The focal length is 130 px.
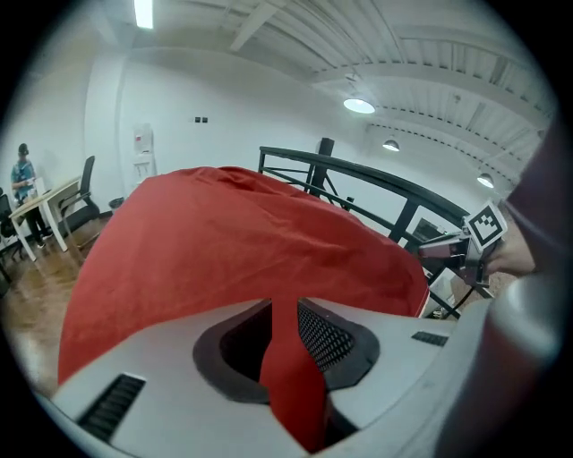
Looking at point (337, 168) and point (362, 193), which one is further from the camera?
point (362, 193)

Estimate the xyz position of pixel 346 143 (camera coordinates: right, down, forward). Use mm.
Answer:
(2019, -2921, 3961)

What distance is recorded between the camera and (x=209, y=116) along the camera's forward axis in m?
1.704

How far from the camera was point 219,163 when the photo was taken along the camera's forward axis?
224.0cm

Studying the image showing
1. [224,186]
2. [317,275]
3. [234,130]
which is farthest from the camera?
[234,130]

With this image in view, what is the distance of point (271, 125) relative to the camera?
2.403 metres

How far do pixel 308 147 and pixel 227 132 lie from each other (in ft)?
6.762

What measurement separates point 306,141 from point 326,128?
844mm

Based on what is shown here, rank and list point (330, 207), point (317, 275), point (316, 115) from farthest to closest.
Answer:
1. point (316, 115)
2. point (330, 207)
3. point (317, 275)

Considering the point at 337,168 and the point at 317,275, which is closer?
the point at 317,275

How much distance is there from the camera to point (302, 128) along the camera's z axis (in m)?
2.814

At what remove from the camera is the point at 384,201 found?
4.290 metres

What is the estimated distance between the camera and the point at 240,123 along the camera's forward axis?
2.063 meters

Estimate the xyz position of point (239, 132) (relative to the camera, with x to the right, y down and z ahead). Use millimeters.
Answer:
(-885, -1802, 2147)

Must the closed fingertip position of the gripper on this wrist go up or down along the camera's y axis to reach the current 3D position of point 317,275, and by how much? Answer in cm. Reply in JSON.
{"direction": "down", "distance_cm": 4.0}

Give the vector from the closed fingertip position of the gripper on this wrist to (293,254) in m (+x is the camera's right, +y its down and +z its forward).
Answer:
(0.005, 0.000, 0.170)

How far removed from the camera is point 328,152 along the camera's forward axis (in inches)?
74.88

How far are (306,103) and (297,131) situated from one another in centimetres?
74.8

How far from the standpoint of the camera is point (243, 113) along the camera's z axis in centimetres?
197.7

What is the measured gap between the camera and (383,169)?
422.8cm

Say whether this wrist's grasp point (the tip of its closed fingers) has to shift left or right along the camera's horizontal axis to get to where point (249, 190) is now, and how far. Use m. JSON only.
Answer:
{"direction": "left", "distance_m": 0.172}

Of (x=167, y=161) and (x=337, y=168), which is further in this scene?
(x=167, y=161)

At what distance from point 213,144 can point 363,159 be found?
5339 millimetres

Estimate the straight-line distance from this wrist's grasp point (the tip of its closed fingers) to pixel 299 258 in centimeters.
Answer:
16.8

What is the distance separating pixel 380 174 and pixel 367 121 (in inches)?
220.08

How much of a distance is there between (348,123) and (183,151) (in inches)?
184.10

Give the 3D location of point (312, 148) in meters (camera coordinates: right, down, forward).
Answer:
(0.706, -2.196, 3.319)
